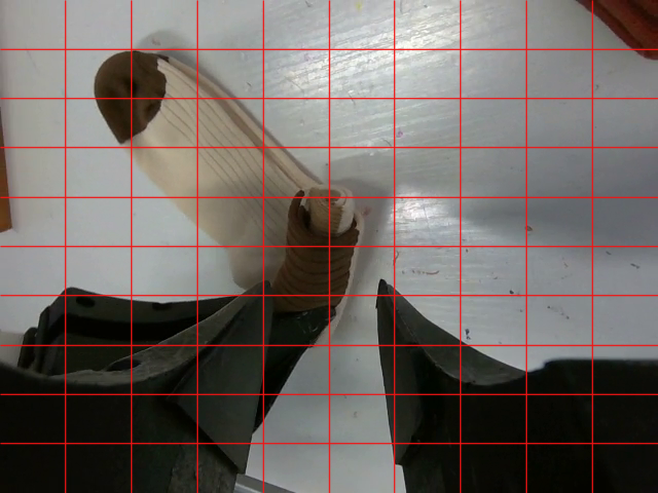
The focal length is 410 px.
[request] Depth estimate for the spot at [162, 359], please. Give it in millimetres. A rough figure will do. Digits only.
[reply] 79
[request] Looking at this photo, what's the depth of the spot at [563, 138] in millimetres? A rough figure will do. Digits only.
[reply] 146
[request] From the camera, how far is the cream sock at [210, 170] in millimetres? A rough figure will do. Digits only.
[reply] 230
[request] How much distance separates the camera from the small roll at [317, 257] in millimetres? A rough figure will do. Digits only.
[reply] 186
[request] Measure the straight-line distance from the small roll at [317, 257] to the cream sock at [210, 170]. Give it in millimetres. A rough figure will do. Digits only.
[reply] 91
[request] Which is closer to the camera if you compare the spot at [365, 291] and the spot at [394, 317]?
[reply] spot at [394, 317]
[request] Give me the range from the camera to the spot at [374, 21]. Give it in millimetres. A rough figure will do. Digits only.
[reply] 160
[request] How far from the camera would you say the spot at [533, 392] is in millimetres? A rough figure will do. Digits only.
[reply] 37
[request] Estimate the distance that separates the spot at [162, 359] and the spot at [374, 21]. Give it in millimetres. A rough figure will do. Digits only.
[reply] 147
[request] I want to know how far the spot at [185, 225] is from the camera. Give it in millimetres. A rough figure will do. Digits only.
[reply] 269
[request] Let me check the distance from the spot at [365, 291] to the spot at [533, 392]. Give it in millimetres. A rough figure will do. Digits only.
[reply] 183
